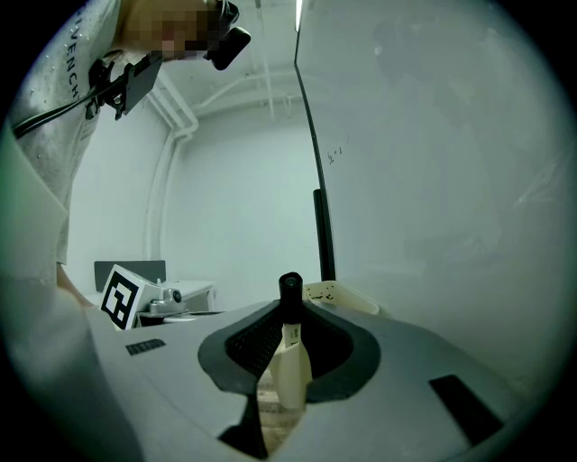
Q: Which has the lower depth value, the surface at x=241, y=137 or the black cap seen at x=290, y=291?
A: the black cap seen at x=290, y=291
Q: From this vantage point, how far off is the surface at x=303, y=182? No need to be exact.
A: 1.7 m
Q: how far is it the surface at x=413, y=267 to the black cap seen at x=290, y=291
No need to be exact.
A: 0.1 m
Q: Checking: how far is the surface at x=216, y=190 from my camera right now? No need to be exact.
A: 1.7 m
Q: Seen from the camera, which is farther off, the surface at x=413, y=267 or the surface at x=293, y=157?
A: the surface at x=293, y=157
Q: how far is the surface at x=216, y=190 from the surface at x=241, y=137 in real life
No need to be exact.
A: 0.9 m
